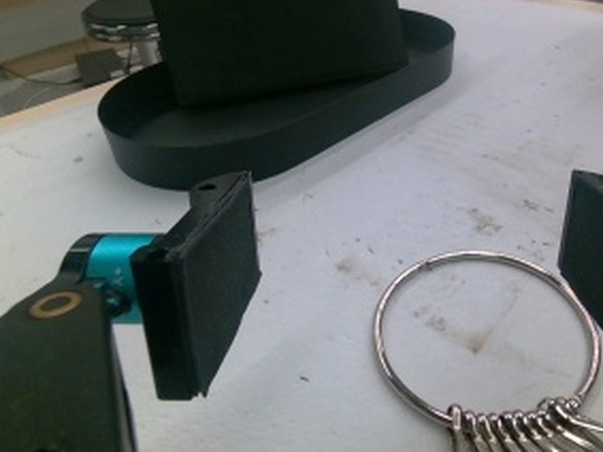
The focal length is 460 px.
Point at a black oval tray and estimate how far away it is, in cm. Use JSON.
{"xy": [269, 141], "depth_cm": 26.6}
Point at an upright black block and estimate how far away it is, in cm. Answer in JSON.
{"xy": [273, 26], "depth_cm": 35.3}
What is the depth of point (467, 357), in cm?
17.7
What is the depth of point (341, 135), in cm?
30.7
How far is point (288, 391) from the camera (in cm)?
16.8
